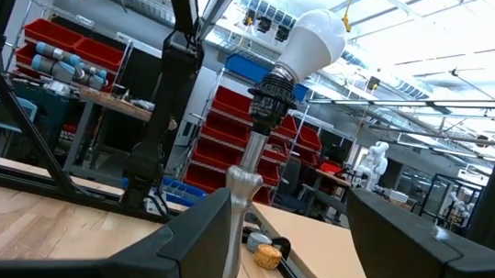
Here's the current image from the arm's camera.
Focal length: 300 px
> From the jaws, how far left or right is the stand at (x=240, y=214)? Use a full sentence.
The off-center distance of the stand at (x=240, y=214) from the gripper centerline is 3.3 centimeters left.
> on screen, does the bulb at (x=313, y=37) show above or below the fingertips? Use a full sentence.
The bulb at (x=313, y=37) appears above the fingertips in the picture.
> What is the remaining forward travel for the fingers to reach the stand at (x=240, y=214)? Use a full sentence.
Looking down the gripper's axis, the fingertips are behind the stand at (x=240, y=214) by 16.1 centimeters.
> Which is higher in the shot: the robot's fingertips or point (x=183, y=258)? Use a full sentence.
The robot's fingertips are higher in the shot.
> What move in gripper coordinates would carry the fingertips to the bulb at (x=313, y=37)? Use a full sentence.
Using the gripper's own axes, the move from the fingertips to the bulb at (x=313, y=37) is 4.0 centimeters right, 5.5 centimeters up and 21.6 centimeters forward.
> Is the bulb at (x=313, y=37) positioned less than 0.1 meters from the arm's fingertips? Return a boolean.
False
